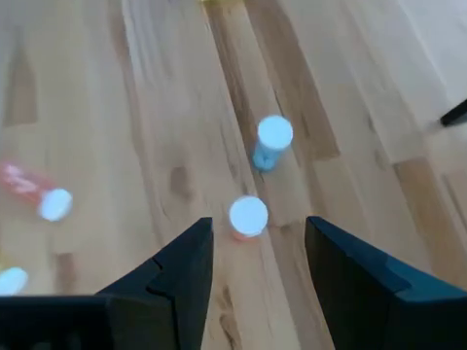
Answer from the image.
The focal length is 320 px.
Should I tell a person facing the camera to turn to their right from the white cap at pixel (249, 210) to find the pink bottle at pixel (24, 184)? Answer in JSON. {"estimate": "yes"}
If a robot used the white cap at pixel (249, 210)'s position as its estimate of where the pink bottle at pixel (24, 184) is, which way would that estimate be off in the image, right or left? Answer in JSON. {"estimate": "right"}
